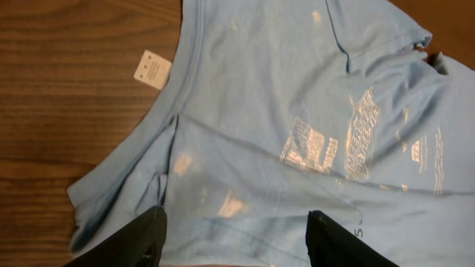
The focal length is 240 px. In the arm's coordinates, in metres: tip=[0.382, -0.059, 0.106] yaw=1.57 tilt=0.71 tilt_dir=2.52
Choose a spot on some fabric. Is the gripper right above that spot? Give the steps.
Fabric: pixel (306, 119)
Going straight down, the gripper lands at: (175, 187)
Gap right in the picture ≈ 0.140 m
Gap up in the picture ≈ 0.067 m
Picture right, in the arm's axes = (cos(yaw), sin(yaw)) = (cos(1.57), sin(1.57)) = (0.001, 1.000)
Picture up, in the arm's axes = (-sin(yaw), cos(yaw)) = (-1.000, 0.001)
Move = gap right * picture right + gap up * picture up = 0.140 * (0.001, 1.000) + 0.067 * (-1.000, 0.001) = (-0.067, 0.140) m
New position = tip + move = (0.382, -0.059) + (-0.067, 0.140) = (0.315, 0.081) m
Distance to move = sqrt((-0.067)^2 + 0.140^2) = 0.155 m
Lined up (within 0.02 m)? 0.155 >= 0.02, so no
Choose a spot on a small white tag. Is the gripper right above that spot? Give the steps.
Small white tag: pixel (152, 71)
Going straight down, the gripper lands at: (175, 187)
Gap right in the picture ≈ -0.022 m
Gap up in the picture ≈ 0.095 m
Picture right, in the arm's axes = (cos(yaw), sin(yaw)) = (cos(1.57), sin(1.57)) = (0.001, 1.000)
Picture up, in the arm's axes = (-sin(yaw), cos(yaw)) = (-1.000, 0.001)
Move = gap right * picture right + gap up * picture up = -0.022 * (0.001, 1.000) + 0.095 * (-1.000, 0.001) = (-0.095, -0.022) m
New position = tip + move = (0.382, -0.059) + (-0.095, -0.022) = (0.287, -0.081) m
Distance to move = sqrt((-0.095)^2 + (-0.022)^2) = 0.098 m
Lined up (within 0.02 m)? 0.098 >= 0.02, so no
